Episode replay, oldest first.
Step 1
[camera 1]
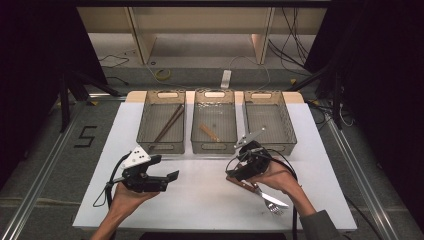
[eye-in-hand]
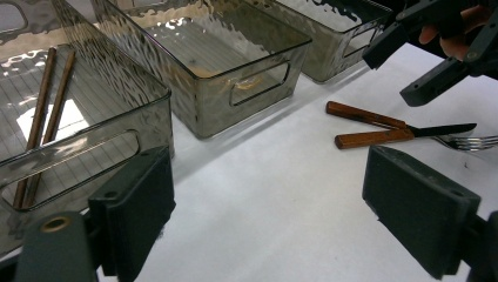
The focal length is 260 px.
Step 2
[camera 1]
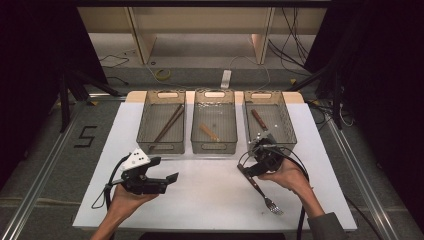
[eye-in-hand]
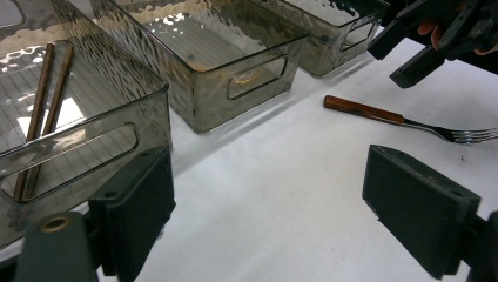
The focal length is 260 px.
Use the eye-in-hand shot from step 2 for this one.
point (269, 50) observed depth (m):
0.249
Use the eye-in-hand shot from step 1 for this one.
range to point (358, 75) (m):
0.393
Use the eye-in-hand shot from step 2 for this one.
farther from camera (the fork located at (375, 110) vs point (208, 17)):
point (208, 17)
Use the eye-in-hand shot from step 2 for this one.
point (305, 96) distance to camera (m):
0.332
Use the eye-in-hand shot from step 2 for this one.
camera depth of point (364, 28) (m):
0.375
